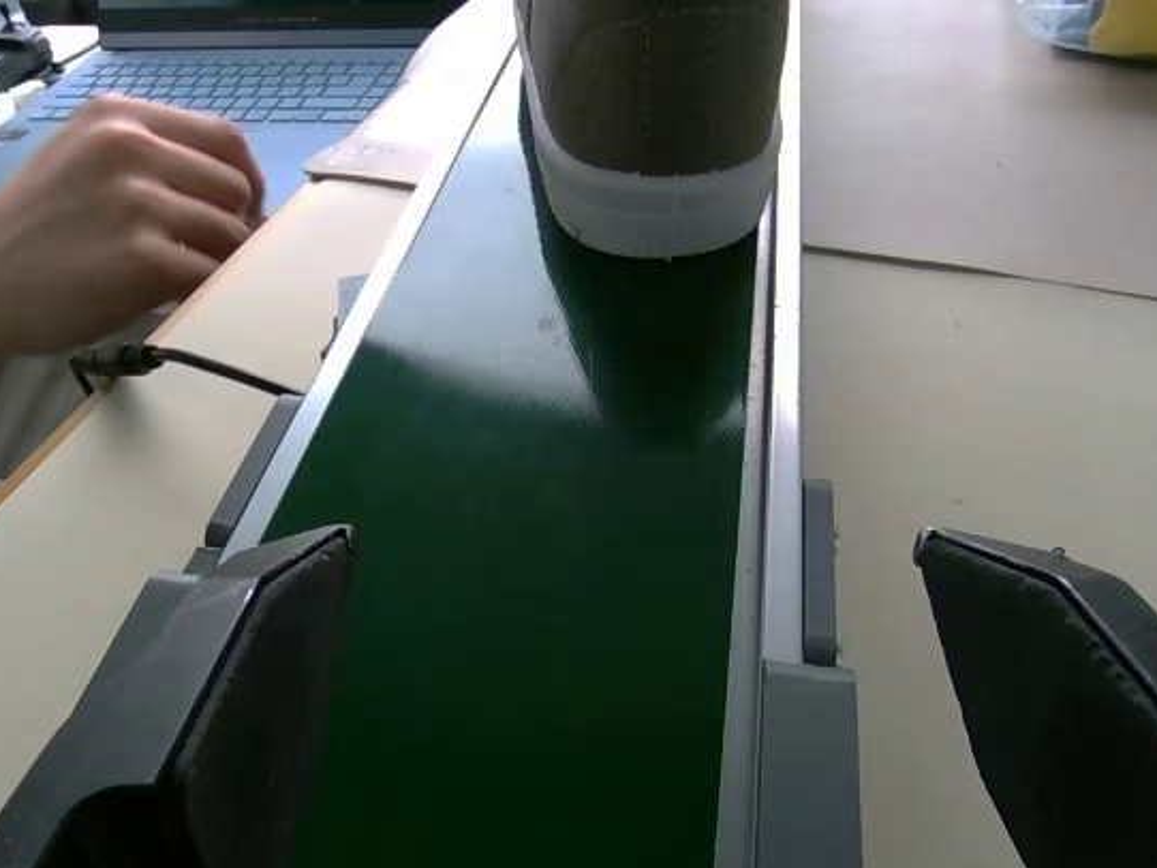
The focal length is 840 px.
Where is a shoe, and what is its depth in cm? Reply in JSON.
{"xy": [651, 95], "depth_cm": 16.8}
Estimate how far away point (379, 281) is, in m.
0.195
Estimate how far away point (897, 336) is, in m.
0.261
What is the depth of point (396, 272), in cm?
19.7
